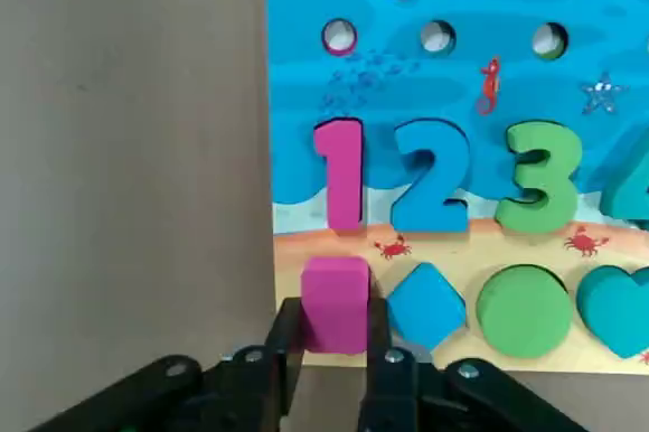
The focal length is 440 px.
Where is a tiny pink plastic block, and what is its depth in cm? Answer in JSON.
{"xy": [334, 281], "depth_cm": 14.6}
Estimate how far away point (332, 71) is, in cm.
14.7
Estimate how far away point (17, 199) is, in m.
0.17
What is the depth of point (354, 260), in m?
0.15
